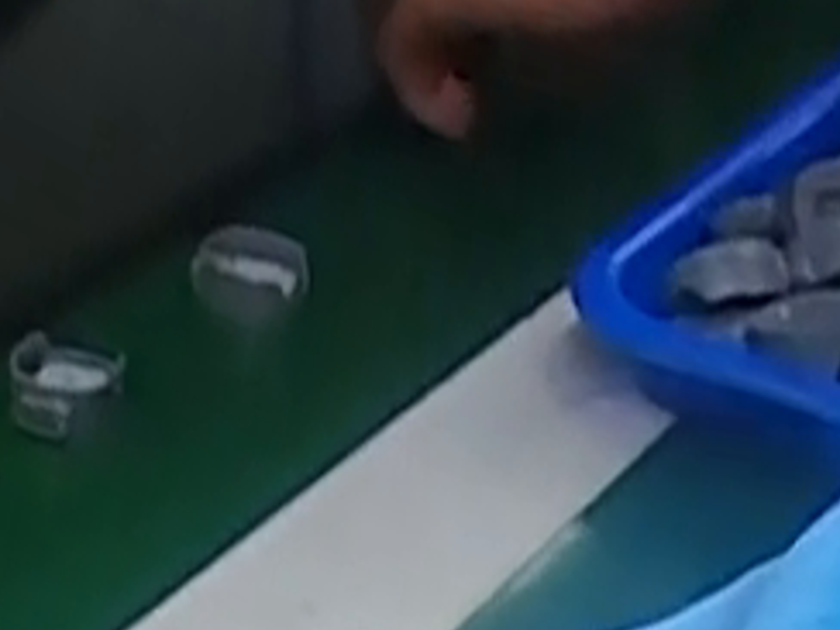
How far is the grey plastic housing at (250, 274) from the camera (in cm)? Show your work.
Edges: (190, 268), (310, 268)
Real size ≈ 3.1 cm
Size in the image = 310 - 190 = 120 px
Focal length ≈ 2130 px
Distance from the camera = focal length * real size / size in the image = 2130 * 3.1 / 120 = 55.0 cm
